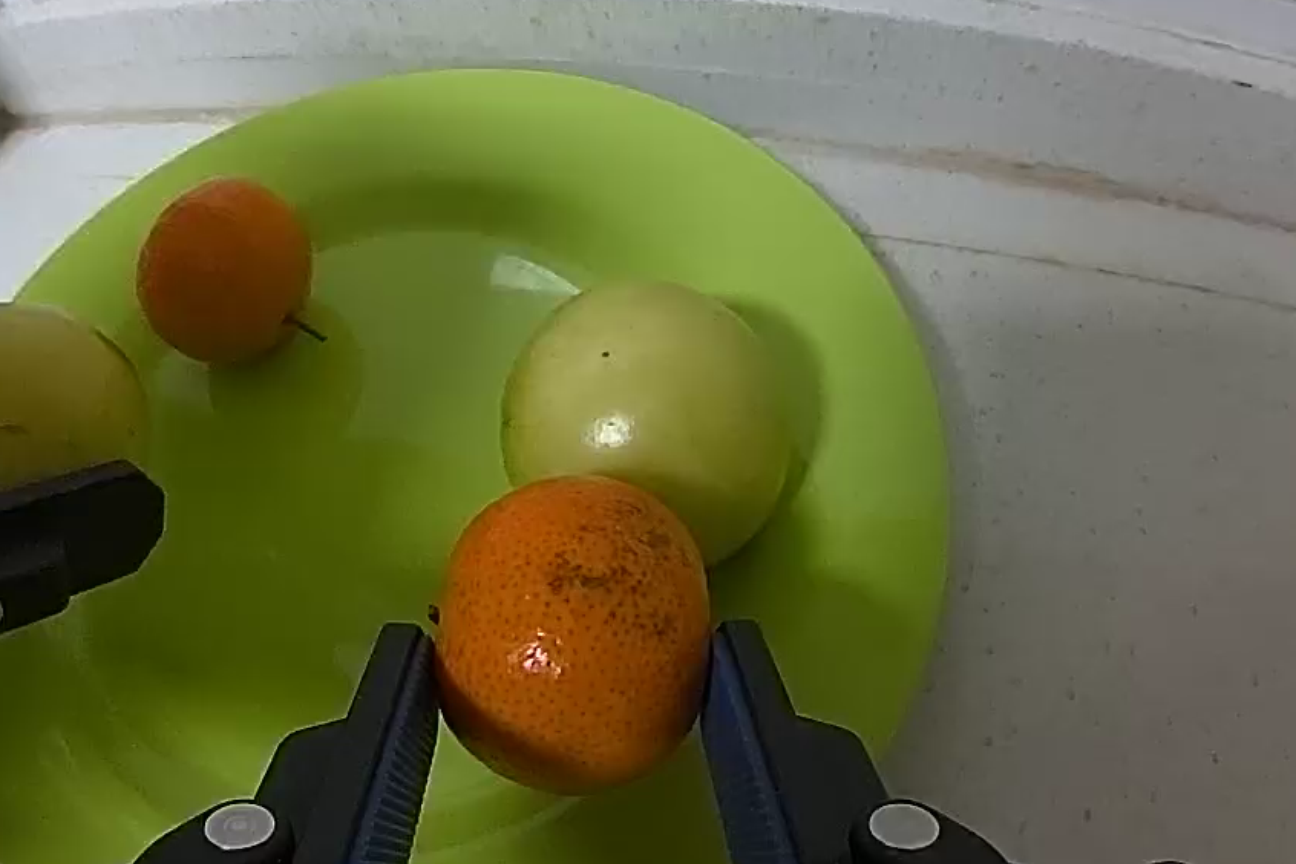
Pushing the lime-green plate located at (320, 477) to the orange located at (575, 587) moves it, in depth from the camera, closer
Horizontal move in the image needed to bring the apple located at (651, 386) to the lime-green plate located at (320, 477): left.
The way the apple must go, vertically in the frame, to land at the orange located at (575, 587) is down.
To place the lime-green plate located at (320, 477) at the orange located at (575, 587), the robot would have to move it horizontally to the right in the image.
